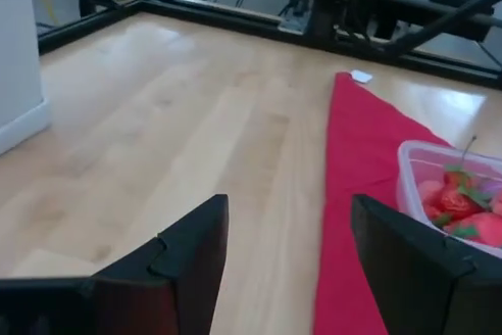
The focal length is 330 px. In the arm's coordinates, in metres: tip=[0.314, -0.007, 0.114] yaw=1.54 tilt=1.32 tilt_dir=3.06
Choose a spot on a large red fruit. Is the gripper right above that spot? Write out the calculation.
Large red fruit: at (486, 228)
Going straight down, the gripper lands: below the picture
Gap right in the picture ≈ 0.160 m
Gap up in the picture ≈ 0.080 m
Picture right, in the arm's axes = (cos(yaw), sin(yaw)) = (cos(1.54), sin(1.54)) = (0.031, 1.000)
Picture up, in the arm's axes = (-sin(yaw), cos(yaw)) = (-1.000, 0.031)
Move = gap right × picture right + gap up × picture up = 0.160 × (0.031, 1.000) + 0.080 × (-1.000, 0.031) = (-0.075, 0.162) m
New position = tip + move = (0.314, -0.007) + (-0.075, 0.162) = (0.239, 0.155) m
Length of the move = √((-0.075)² + 0.162²) = 0.179 m
Lined up (within 0.02 m)? 0.179 ≥ 0.02, so no
